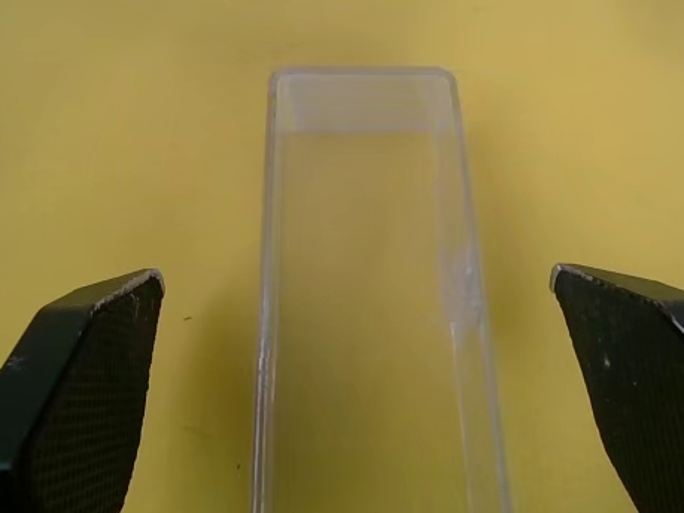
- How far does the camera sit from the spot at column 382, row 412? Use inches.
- I'd say 4.1 inches.
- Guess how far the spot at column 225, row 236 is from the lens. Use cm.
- It's about 12.0 centimetres away.
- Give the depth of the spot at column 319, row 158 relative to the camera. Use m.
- About 0.129 metres from the camera.
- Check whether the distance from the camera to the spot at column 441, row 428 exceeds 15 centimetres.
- no
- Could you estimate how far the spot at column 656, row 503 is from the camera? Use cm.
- Depth: 7.7 centimetres.
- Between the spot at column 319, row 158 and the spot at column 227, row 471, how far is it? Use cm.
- 6.7 centimetres
